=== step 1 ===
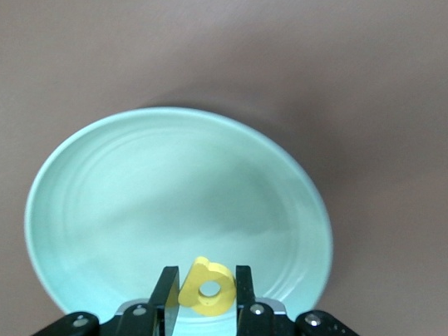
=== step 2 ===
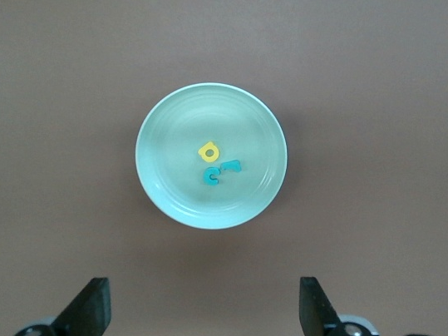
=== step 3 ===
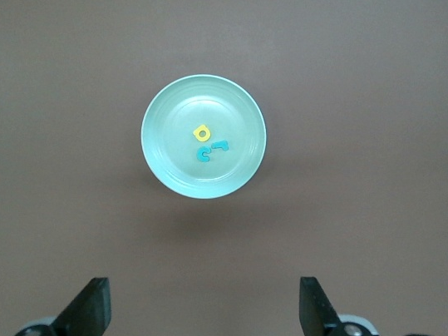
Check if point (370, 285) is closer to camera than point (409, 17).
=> No.
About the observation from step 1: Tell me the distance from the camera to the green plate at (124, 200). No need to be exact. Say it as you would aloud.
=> Twenty-two centimetres.
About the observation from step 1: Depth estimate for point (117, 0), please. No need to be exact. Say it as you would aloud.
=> Eighteen centimetres.
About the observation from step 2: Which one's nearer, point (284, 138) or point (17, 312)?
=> Point (284, 138).
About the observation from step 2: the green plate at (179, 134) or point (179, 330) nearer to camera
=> The green plate at (179, 134).
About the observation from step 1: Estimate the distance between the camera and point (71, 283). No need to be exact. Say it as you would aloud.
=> Twenty-three centimetres.
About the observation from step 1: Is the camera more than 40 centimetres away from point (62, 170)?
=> No.
